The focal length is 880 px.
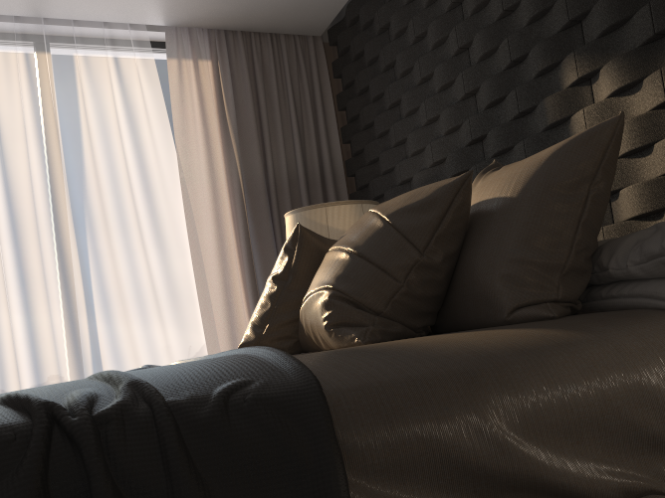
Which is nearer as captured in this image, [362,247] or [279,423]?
[279,423]

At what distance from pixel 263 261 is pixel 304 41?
1408 millimetres

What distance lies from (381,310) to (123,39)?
322cm

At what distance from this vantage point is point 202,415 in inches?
53.2

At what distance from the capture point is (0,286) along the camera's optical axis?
4.32m

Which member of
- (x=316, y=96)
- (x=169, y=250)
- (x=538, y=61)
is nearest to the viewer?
(x=538, y=61)

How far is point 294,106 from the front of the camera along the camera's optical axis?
5152mm

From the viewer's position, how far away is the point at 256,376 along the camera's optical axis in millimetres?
1473

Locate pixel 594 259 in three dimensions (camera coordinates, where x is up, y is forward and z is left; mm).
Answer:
(-27, 2154, -657)

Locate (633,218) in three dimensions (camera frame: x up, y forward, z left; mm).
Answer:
(96, 2676, -939)

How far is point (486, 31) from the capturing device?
3.42 m

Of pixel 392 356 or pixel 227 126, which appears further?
pixel 227 126

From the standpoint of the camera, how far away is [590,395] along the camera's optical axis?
154cm

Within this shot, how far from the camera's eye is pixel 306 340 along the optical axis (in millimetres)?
2526

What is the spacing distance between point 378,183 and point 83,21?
5.85 feet

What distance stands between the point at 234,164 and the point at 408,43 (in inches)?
49.6

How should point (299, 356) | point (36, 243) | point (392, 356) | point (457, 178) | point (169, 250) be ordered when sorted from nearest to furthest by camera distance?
point (392, 356), point (299, 356), point (457, 178), point (36, 243), point (169, 250)

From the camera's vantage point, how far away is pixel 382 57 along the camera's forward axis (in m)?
4.46

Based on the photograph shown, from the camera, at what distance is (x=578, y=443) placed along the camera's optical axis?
59.6 inches

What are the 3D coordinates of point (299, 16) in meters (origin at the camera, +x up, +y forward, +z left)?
(1.32, 5.00, 0.18)

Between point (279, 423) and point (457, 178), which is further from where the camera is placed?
point (457, 178)

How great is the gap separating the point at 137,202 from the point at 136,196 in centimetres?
3

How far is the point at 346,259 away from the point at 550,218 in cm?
52
